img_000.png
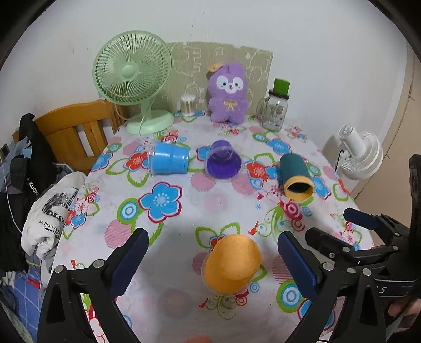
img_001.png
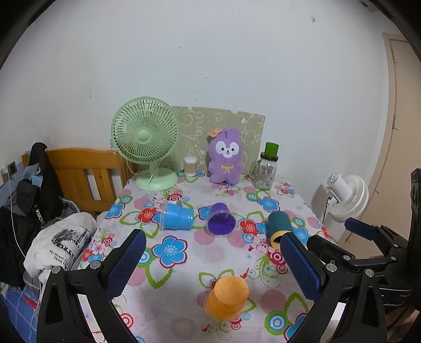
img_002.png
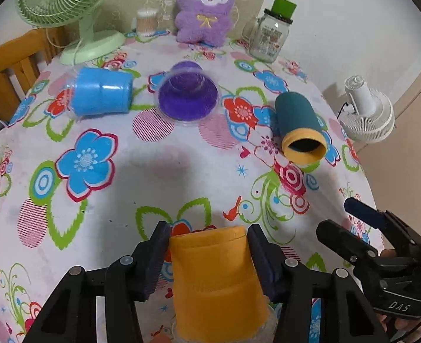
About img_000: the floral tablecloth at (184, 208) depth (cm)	29
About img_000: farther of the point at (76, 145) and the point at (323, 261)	point at (76, 145)
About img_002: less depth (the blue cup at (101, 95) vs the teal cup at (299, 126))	blue cup
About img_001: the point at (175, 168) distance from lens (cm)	71
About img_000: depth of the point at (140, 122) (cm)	45
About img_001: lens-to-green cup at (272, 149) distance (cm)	56
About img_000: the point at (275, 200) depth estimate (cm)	31
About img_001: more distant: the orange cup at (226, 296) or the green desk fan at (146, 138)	green desk fan
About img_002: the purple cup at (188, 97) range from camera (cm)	24
